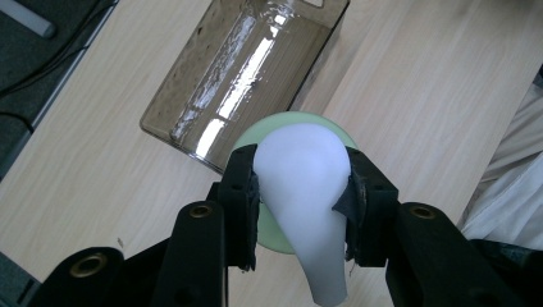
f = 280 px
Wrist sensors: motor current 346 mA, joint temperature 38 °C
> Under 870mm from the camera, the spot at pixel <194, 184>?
yes
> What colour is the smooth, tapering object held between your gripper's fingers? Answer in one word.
White
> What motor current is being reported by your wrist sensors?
346 mA
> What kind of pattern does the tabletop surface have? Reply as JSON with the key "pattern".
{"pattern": "wood grain"}
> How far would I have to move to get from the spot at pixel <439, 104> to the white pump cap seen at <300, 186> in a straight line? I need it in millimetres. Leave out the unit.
370
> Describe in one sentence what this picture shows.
Your black gripper is holding a white, tapering pump-like top above a round pale green base, with a see-through brownish bin nearby on a light wooden table.
